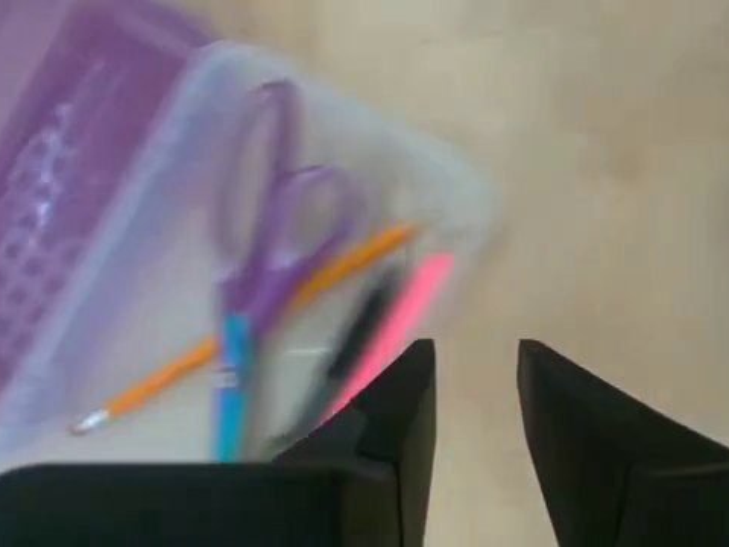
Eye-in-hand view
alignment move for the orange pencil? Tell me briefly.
Shift it 2.7 cm left and 0.2 cm up.
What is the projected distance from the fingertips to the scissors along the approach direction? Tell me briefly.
10.1 cm ahead.
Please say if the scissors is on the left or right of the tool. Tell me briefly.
My answer: left.
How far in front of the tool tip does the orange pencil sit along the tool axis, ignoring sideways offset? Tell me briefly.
About 10.0 cm, forward only.
